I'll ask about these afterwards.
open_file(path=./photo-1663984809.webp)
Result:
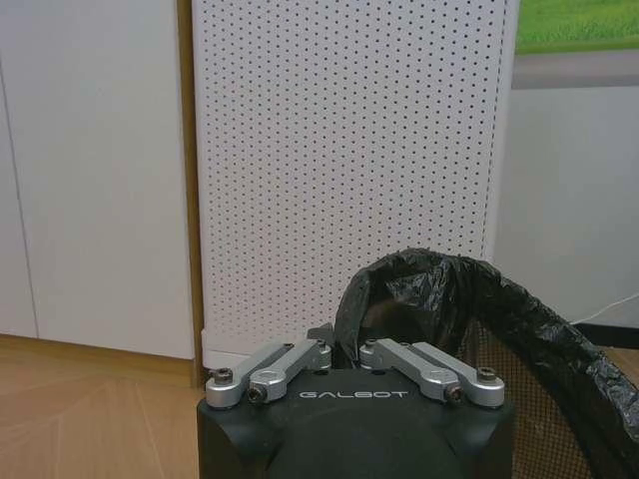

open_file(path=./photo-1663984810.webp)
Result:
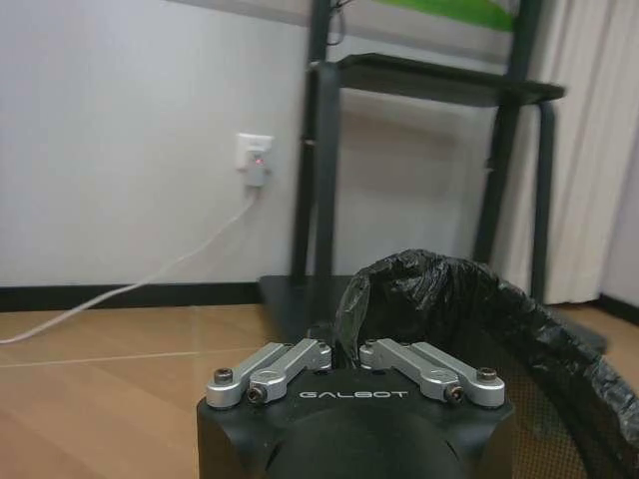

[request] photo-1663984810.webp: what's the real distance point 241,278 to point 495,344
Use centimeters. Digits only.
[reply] 82.0
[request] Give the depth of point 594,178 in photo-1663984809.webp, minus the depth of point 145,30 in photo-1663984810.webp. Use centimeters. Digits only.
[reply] 20.4
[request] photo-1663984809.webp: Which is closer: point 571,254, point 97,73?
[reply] point 97,73
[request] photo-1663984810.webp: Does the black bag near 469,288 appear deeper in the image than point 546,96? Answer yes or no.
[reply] No.
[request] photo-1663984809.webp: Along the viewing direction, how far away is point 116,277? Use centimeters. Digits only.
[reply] 82.4
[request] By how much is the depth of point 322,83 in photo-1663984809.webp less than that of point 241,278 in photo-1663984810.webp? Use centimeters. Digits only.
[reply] 35.6
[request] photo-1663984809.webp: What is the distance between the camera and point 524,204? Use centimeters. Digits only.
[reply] 107.1
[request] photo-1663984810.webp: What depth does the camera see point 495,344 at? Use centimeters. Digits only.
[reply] 26.5
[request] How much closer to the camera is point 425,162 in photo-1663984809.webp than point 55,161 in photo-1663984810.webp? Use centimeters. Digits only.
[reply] 17.9
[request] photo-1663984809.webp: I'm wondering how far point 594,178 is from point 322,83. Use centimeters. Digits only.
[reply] 80.1
